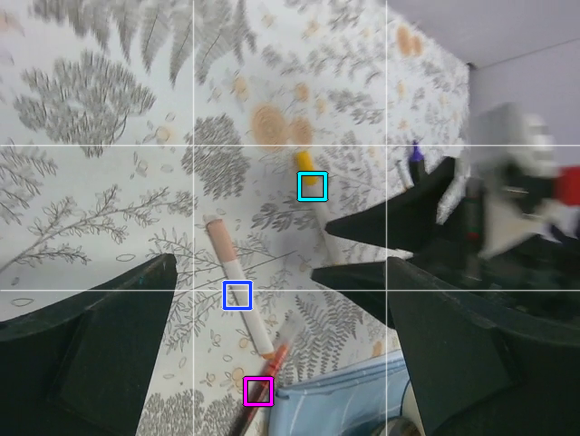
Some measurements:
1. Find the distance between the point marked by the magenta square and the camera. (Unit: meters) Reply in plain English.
Along the camera's viewing axis, the point marked by the magenta square is 0.286 meters out.
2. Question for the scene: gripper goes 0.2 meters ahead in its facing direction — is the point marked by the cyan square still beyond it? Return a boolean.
False
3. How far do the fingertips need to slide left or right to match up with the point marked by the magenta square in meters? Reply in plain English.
The sideways correction needed to align the end effector with the point marked by the magenta square is 0.018 meters to the left.
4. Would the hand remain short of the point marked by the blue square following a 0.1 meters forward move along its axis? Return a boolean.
False
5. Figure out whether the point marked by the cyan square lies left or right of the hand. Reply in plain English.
To reach the point marked by the cyan square, the hand has to go right.
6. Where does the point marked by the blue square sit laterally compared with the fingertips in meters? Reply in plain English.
Centering the tool tip on the point marked by the blue square calls for a sideways translation of 0.033 meters to the left.
